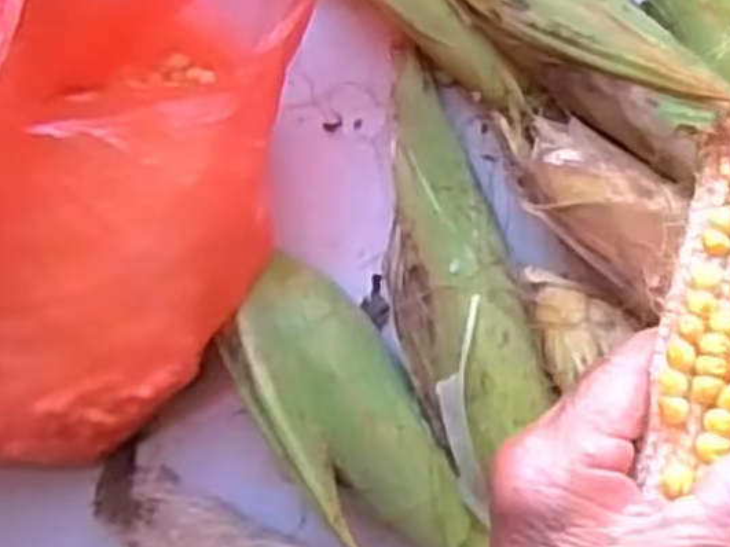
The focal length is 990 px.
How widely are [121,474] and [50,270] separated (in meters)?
0.12

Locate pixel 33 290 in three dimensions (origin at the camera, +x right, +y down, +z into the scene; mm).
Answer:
(-124, 5, 441)

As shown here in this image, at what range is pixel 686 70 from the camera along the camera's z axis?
0.34m

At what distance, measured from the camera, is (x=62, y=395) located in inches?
18.36

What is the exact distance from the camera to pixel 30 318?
45.1 centimetres

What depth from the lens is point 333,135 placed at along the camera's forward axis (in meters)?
0.48

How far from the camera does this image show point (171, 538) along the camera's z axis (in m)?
0.46

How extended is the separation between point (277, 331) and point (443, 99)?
4.95 inches

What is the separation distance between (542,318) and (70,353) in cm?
19.7

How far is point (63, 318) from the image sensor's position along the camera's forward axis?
449 mm

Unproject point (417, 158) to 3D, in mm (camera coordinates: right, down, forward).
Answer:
(24, -49, 428)

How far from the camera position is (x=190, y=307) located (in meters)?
0.43

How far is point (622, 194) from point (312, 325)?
13.8 cm

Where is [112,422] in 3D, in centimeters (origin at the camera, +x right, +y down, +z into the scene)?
(-10.0, 6.1, 47.0)

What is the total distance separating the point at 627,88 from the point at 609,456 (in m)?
0.16

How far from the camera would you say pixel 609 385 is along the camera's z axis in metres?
0.26

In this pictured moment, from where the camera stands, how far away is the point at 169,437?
0.50 m

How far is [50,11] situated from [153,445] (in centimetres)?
20.1
